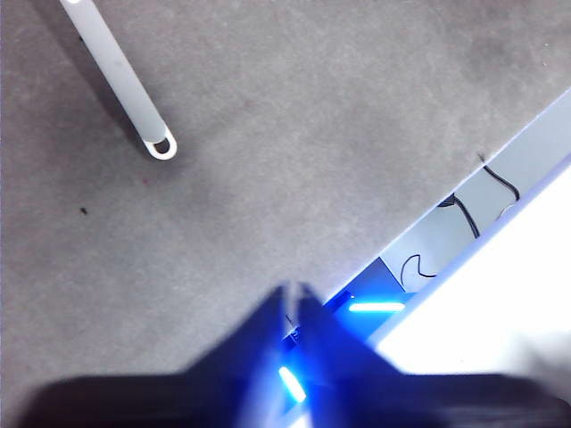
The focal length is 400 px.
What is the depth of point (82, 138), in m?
0.278
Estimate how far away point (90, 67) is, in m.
0.287
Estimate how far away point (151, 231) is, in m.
0.280
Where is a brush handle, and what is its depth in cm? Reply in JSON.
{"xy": [121, 86], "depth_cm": 27.2}
